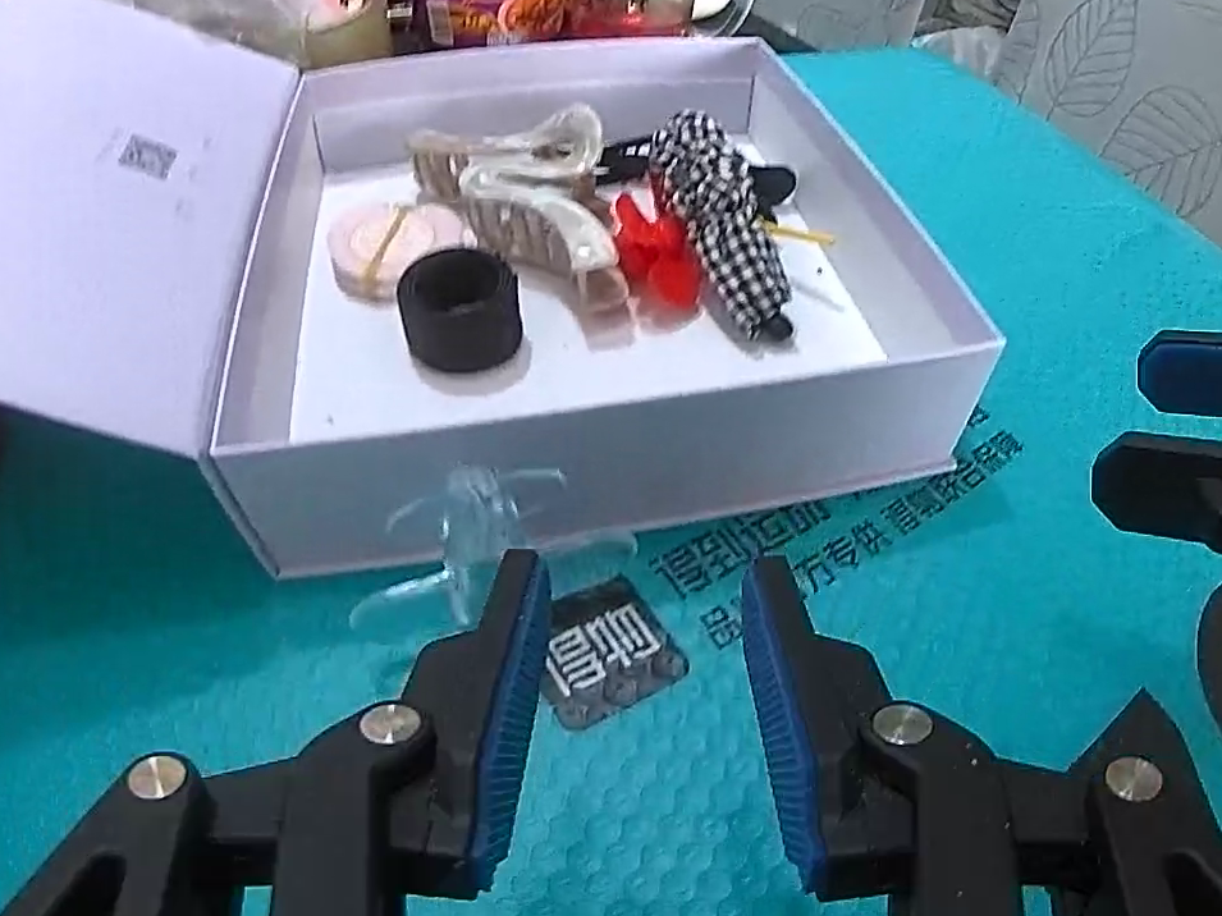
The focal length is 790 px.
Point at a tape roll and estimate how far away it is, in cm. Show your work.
Pixel: (460, 298)
Edges: (401, 317), (518, 305)
Apparent size = sqrt((518 - 401)^2 + (317 - 305)^2) = 118 px
Physical size ≈ 4.0 cm
Distance = focal length * physical size / apparent size = 790 * 4.0 / 118 = 26.8 cm
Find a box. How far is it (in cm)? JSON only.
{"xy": [4, 188], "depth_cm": 17.1}
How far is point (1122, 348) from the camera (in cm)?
29.6
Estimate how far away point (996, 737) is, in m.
0.18
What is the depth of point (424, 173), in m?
0.32
